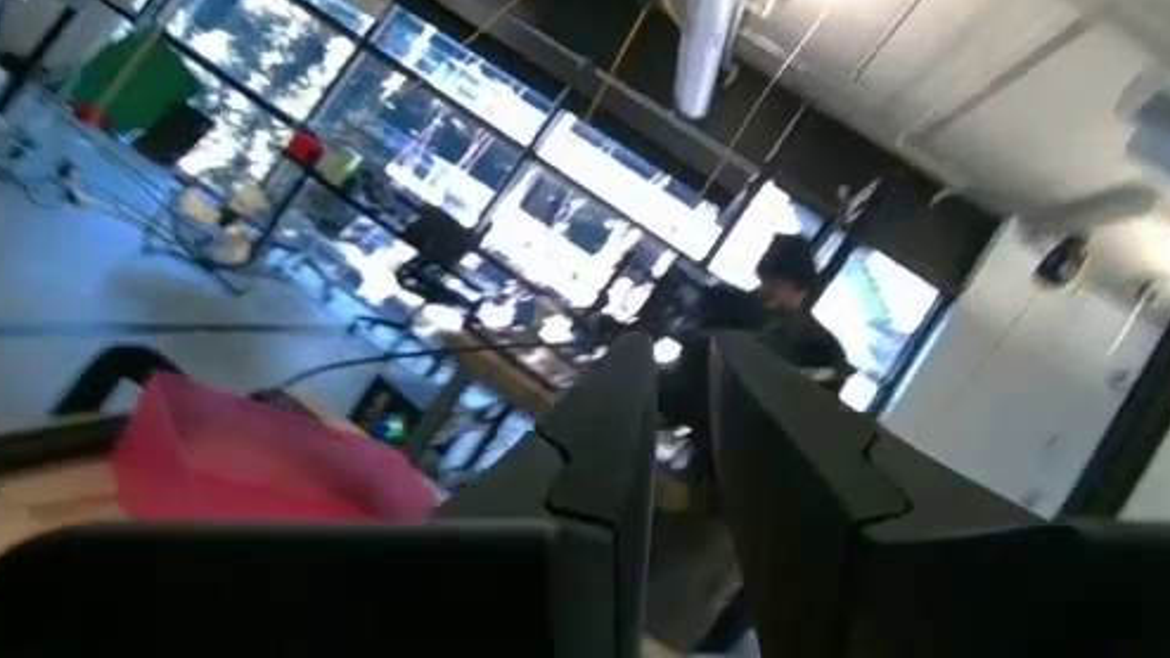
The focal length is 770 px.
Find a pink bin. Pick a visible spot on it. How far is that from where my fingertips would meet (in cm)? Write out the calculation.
Where the fingertips would meet: at (687, 374), depth ≈ 11.0 cm
Pink bin: at (223, 457), depth ≈ 62.8 cm
Ahead = object depth - fingertip depth = 62.8 - 11.0 = 51.8 cm
Right of the fingertips ≈ -33.3 cm
Down from the fingertips ≈ 16.0 cm
Total distance = √(ahead² + right² + down²) = √(51.8² + (-33.3)² + 16.0²) = 63.6 cm
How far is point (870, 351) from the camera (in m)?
4.83
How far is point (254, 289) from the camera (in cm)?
444.8
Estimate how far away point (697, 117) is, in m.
5.07
